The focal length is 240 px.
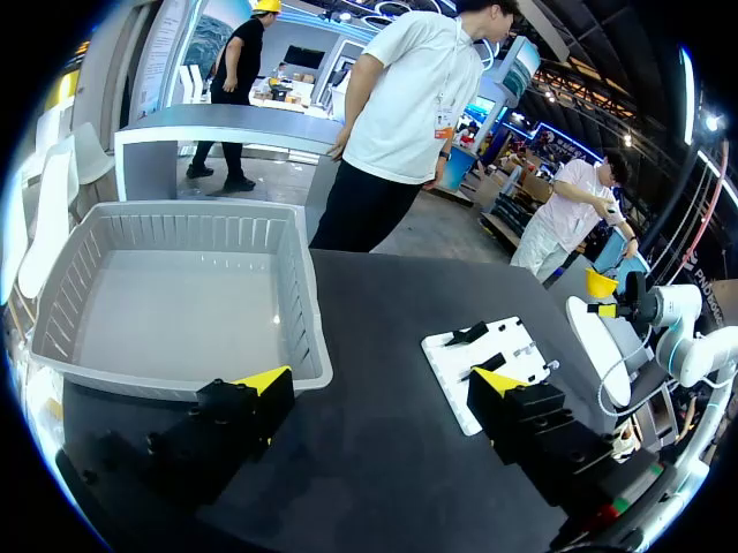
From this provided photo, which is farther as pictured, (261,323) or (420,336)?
(420,336)

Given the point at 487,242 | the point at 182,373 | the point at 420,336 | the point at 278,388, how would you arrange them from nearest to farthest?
1. the point at 278,388
2. the point at 182,373
3. the point at 420,336
4. the point at 487,242

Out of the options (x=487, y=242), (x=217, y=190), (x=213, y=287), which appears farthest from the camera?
(x=487, y=242)

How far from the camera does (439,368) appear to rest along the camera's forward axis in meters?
0.301

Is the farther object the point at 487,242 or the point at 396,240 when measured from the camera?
the point at 487,242

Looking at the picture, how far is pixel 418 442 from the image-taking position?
0.720 feet

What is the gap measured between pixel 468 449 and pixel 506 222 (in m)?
3.405

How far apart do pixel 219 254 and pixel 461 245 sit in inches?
92.56

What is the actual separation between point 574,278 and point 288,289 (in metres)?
1.554

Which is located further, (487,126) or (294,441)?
(487,126)

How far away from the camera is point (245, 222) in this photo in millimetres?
280

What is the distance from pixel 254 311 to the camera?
0.840 feet

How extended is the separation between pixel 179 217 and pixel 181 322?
13.9 centimetres

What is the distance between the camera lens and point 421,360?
30.7 cm

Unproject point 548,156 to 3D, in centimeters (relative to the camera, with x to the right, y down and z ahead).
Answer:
(394.2, -296.1, 411.7)

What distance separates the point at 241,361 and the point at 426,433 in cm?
21.4

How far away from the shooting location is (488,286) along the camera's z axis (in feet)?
1.781

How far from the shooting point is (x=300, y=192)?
1.960m

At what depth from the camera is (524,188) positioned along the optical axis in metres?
2.901

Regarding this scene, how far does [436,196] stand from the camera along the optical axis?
10.633ft

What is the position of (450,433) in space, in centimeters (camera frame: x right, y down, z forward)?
(8.3, 18.1, 24.1)

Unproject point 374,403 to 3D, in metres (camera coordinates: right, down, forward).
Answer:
(-0.007, 0.129, 0.235)

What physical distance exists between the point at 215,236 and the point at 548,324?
30.42 inches
